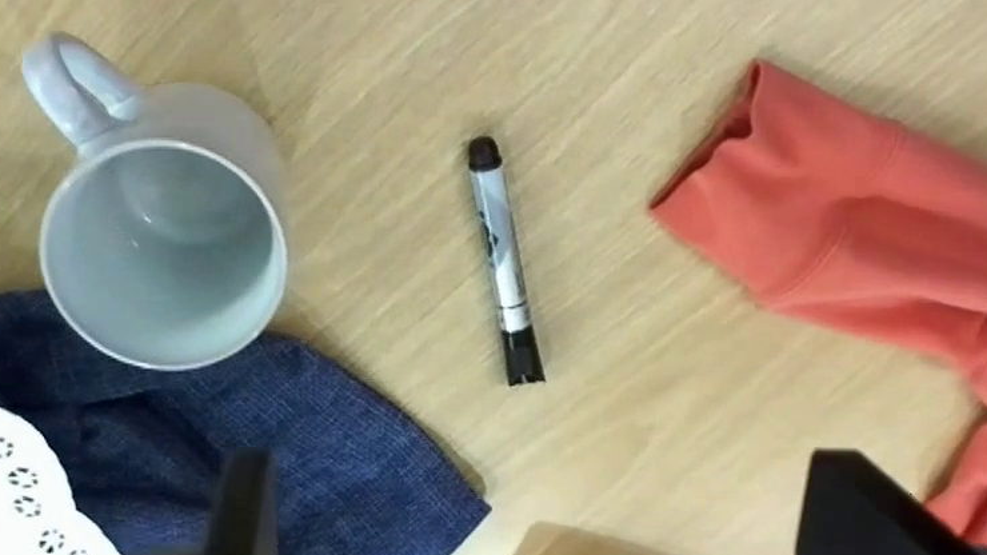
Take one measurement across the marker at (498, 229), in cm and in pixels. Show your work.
Physical span ≈ 12.8 cm
Opposite edges: (481, 136), (526, 382)
Span in pixels = √((526 - 481)² + (382 - 136)²) = 250 px
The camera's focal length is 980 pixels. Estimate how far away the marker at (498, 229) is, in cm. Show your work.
Distance = focal length · physical span / span in pixels = 980 · 12.8 / 250 = 50.2 cm
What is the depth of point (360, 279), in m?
0.495
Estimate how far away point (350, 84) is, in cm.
45.1
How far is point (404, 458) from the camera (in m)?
0.536
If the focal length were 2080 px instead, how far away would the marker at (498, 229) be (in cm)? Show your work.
Distance = focal length · physical span / span in pixels = 2080 · 12.8 / 250 = 106.5 cm
